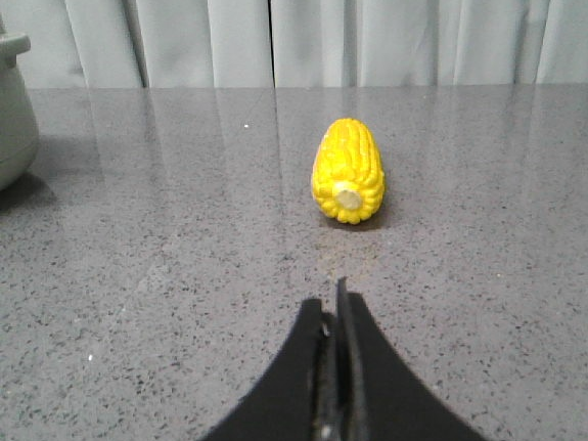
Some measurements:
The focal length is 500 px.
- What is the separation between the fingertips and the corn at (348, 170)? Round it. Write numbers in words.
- nine inches
